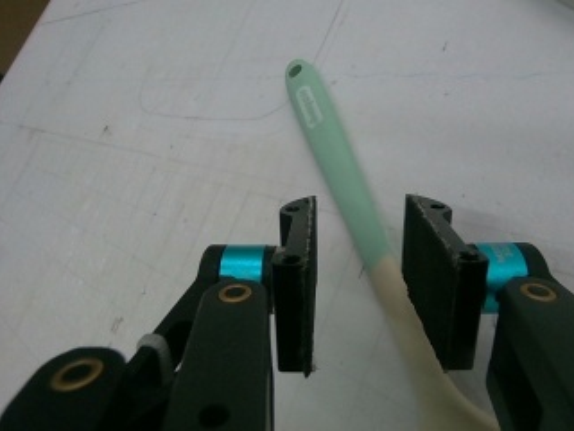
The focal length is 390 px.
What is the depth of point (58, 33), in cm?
40.6
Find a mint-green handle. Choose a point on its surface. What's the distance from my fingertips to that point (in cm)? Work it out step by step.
Where the fingertips would meet: at (352, 237), depth ≈ 11.2 cm
Mint-green handle: at (314, 112), depth ≈ 16.5 cm
Ahead = object depth - fingertip depth = 16.5 - 11.2 = 5.3 cm
Right of the fingertips ≈ -1.2 cm
Down from the fingertips ≈ -5.0 cm
Straight-line distance = sqrt(ahead^2 + right^2 + down^2) = sqrt(5.3^2 + (-1.2)^2 + (-5.0)^2) = 7.4 cm
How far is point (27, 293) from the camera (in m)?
0.238
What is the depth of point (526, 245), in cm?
7.9
